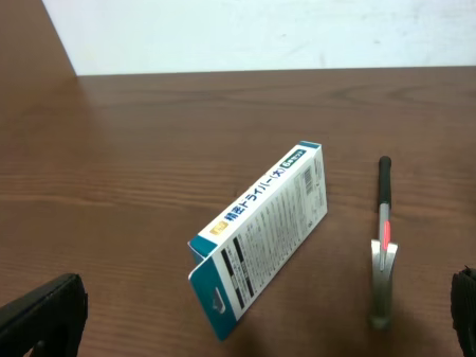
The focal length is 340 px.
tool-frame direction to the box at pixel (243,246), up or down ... down
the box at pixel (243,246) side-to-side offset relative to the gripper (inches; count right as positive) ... -1.0
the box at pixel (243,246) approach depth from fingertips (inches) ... 4.4
